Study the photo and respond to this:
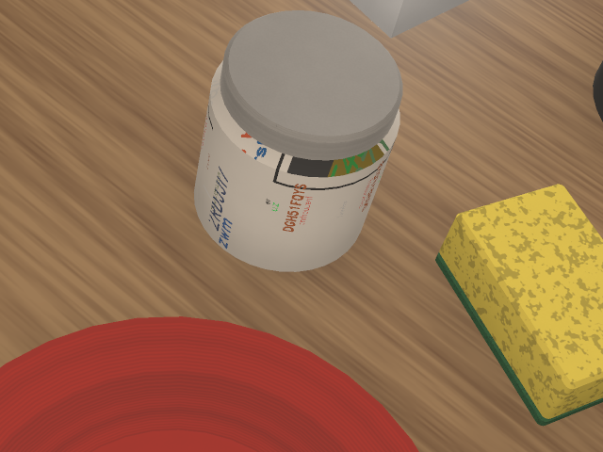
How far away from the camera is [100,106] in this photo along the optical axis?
55.0 cm

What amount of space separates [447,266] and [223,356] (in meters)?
0.13

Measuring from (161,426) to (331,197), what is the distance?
120mm

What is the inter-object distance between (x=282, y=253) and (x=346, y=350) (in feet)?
0.17

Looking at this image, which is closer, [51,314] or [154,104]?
[51,314]

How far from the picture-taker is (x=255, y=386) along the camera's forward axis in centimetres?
45.6

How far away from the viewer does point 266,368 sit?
460mm

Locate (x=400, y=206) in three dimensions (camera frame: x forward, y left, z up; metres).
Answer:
(0.546, -0.051, 0.010)

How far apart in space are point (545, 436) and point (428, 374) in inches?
2.32

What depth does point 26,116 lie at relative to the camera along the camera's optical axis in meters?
0.54

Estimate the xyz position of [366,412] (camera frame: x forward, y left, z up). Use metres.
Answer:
(0.453, -0.028, -0.079)

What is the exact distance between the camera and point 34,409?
43.1 centimetres

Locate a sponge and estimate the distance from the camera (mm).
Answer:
[534,296], 479 mm

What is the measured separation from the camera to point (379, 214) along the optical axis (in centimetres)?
54.0

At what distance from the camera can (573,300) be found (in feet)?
1.58

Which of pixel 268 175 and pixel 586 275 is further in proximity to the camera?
pixel 586 275

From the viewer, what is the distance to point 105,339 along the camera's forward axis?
452 millimetres

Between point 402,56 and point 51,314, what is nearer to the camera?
point 51,314
